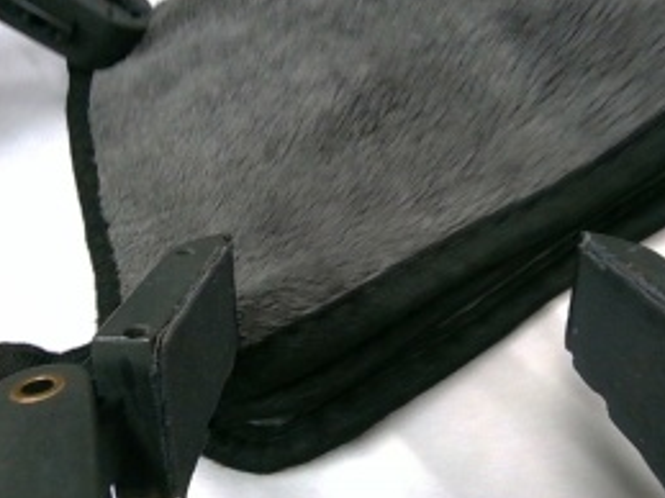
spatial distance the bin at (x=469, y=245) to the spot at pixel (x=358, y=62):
No bin in this image
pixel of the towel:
(x=388, y=119)
